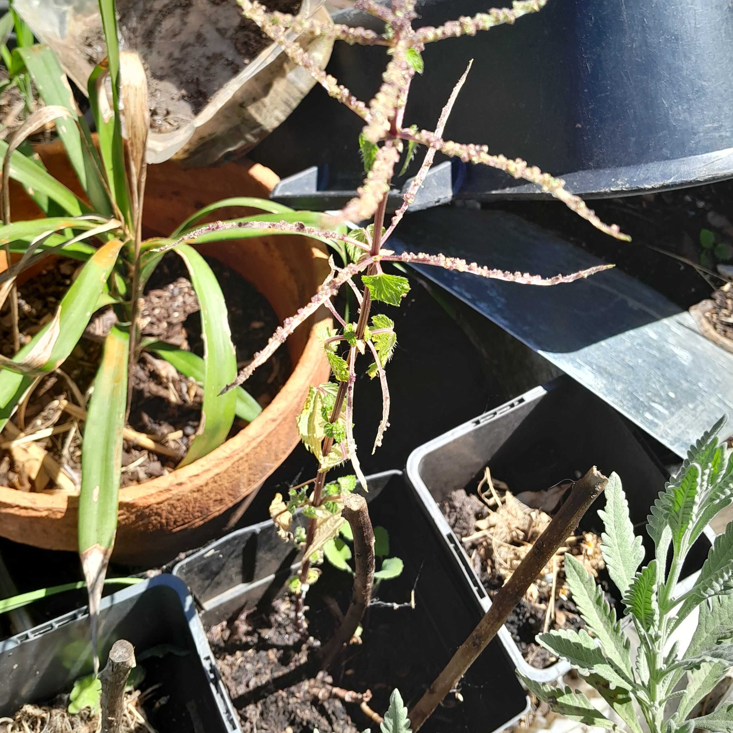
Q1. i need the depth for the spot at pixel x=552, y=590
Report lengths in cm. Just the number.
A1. 59.7

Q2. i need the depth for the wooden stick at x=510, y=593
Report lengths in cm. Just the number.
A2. 46.1

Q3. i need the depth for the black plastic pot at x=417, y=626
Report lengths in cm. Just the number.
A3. 59.6

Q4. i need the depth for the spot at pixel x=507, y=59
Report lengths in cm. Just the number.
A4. 65.3

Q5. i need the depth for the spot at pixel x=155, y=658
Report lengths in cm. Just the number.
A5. 57.0

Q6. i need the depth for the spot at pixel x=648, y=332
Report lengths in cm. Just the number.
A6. 65.1

